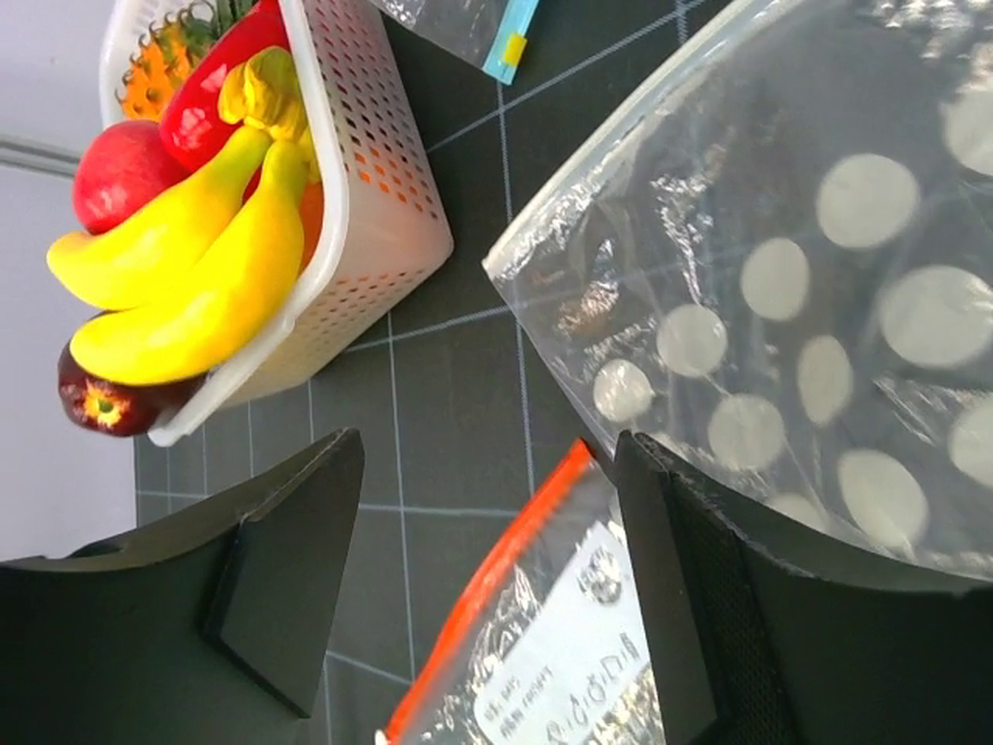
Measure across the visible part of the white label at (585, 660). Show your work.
True size ~ 5.5 cm
Edges: (532, 624), (627, 688)
Apparent size = sqrt((627 - 532)**2 + (688 - 624)**2) = 115 px
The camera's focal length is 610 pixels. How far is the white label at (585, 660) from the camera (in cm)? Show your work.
Distance from the camera = focal length * true size / apparent size = 610 * 5.5 / 115 = 29.2 cm
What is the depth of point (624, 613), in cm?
27.0
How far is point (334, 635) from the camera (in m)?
0.435
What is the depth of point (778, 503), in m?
0.217
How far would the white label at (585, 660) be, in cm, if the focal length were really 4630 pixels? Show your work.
Distance from the camera = focal length * true size / apparent size = 4630 * 5.5 / 115 = 221.4 cm
